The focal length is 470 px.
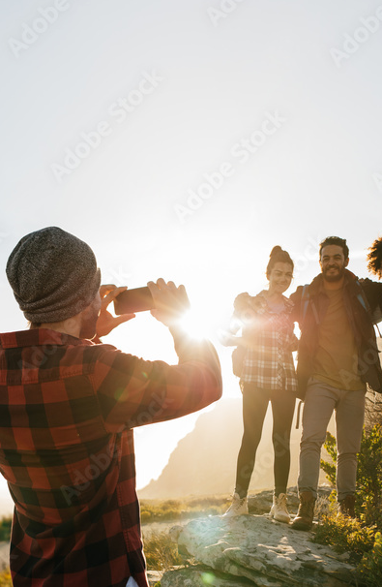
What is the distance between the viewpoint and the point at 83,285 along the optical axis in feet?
6.26

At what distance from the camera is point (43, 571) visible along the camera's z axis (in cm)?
170

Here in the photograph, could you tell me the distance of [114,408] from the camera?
1.61 metres

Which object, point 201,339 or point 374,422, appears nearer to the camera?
point 201,339

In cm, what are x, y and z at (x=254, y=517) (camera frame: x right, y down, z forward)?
(73, 260, 538)

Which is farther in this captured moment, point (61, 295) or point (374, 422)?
point (374, 422)

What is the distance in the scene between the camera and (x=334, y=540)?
4.72 m

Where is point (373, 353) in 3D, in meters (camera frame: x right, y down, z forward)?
(2.01, 0.68, 5.41)

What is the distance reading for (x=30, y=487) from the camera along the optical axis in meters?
1.70

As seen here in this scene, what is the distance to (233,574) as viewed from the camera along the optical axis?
4.58 m

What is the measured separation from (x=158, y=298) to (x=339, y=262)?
4096 mm

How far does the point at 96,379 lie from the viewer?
1.60 meters

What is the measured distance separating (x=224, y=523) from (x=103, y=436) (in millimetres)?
4107

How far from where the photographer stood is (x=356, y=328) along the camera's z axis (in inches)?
215

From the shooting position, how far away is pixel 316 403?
5.32 m

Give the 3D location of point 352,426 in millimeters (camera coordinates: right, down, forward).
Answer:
(1778, 1499, 5351)

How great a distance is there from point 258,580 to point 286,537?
2.20ft

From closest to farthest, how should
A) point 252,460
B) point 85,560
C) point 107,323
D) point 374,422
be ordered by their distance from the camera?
1. point 85,560
2. point 107,323
3. point 252,460
4. point 374,422

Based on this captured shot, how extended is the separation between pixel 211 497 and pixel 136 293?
22704mm

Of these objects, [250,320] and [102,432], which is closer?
[102,432]

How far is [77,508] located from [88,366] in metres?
0.55

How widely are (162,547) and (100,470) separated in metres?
5.93

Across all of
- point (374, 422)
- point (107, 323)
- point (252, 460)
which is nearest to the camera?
point (107, 323)
